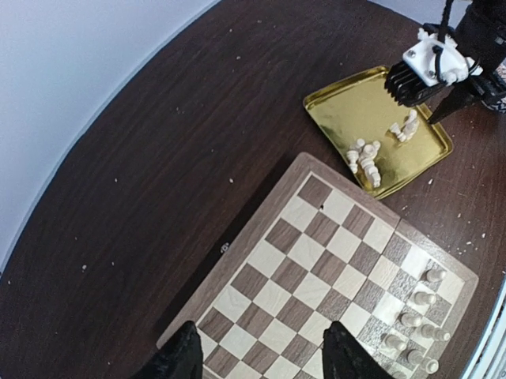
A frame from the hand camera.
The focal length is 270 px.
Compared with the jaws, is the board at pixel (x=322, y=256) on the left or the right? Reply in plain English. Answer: The lateral correction needed for the board is to the right.
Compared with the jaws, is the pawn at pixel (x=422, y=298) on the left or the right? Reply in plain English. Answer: The lateral correction needed for the pawn at pixel (x=422, y=298) is to the right.
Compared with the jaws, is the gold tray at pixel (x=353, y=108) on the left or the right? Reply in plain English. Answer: The lateral correction needed for the gold tray is to the right.
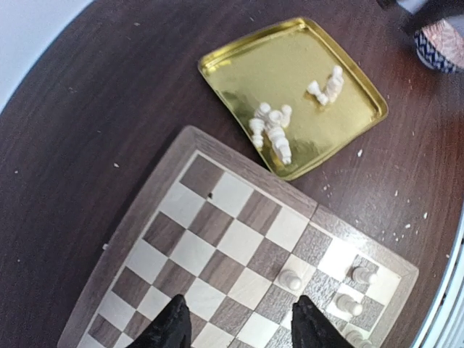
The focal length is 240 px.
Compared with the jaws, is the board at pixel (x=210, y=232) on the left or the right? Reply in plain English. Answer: The lateral correction needed for the board is to the left.
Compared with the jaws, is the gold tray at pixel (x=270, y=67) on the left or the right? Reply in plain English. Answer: The lateral correction needed for the gold tray is to the right.
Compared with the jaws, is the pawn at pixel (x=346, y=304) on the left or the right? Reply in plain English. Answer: The lateral correction needed for the pawn at pixel (x=346, y=304) is to the right.
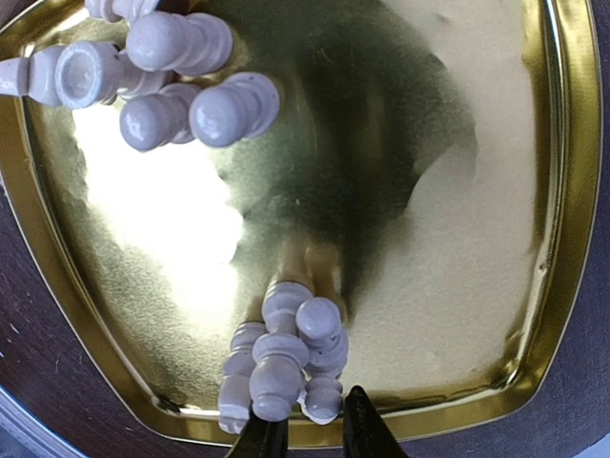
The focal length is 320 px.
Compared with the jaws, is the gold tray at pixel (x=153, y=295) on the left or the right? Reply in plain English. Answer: The lateral correction needed for the gold tray is to the left.
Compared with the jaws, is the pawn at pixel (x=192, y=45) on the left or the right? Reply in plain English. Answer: The lateral correction needed for the pawn at pixel (x=192, y=45) is to the left.
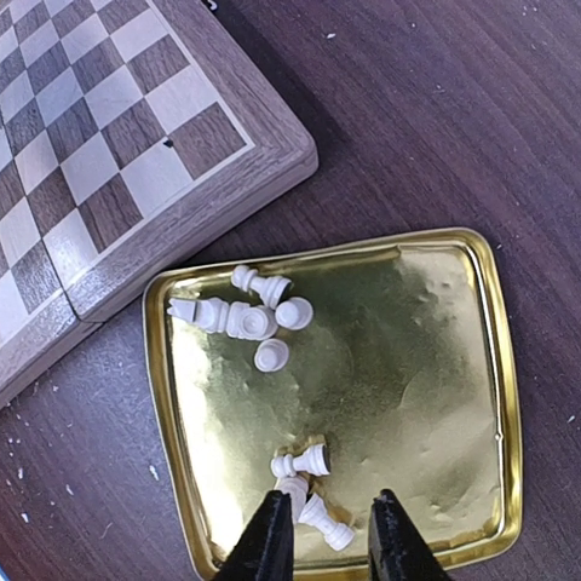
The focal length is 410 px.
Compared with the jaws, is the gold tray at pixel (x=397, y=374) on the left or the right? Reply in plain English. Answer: The lateral correction needed for the gold tray is to the right.
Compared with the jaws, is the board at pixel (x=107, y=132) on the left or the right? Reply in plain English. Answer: The lateral correction needed for the board is to the left.
